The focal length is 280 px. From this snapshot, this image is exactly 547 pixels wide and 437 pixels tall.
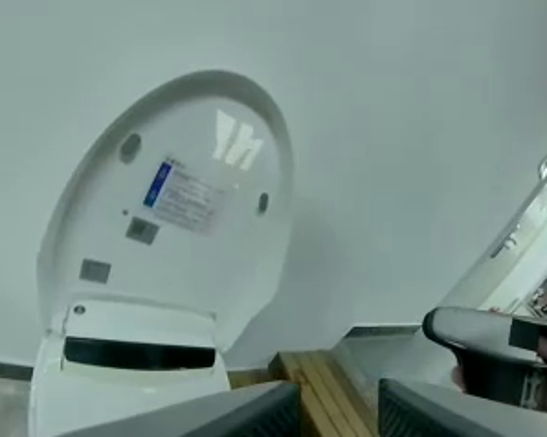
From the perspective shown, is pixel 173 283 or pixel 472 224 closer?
pixel 173 283

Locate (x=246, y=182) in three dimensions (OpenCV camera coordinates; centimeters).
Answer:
(-5.3, -7.0, 55.6)

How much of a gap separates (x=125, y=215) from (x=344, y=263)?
28.51 inches

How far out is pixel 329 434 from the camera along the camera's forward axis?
2.772 ft

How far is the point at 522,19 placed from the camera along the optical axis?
2.048 feet

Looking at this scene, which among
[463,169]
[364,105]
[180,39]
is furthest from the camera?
[463,169]

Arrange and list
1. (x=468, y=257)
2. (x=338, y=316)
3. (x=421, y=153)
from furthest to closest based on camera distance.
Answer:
(x=468, y=257)
(x=338, y=316)
(x=421, y=153)

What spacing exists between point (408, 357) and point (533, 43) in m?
1.768

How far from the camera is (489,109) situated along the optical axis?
0.808m

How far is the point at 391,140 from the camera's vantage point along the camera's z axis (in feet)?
2.434

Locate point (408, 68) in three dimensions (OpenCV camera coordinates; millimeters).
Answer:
(330, -401, 629)

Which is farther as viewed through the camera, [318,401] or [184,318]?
[318,401]

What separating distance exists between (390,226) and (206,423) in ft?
3.240

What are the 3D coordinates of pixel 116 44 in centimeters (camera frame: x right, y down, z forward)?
(-26.7, -28.4, 41.7)

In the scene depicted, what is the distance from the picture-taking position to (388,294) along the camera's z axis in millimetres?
1229

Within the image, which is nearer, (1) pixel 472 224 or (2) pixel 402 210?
(2) pixel 402 210

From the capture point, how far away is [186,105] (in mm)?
462

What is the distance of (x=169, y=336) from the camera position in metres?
0.545

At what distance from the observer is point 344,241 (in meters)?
0.901

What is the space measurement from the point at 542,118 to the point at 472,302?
1707mm

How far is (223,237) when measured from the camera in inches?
22.61

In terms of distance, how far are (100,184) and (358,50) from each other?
57.7cm

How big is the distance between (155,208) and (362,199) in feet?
1.913
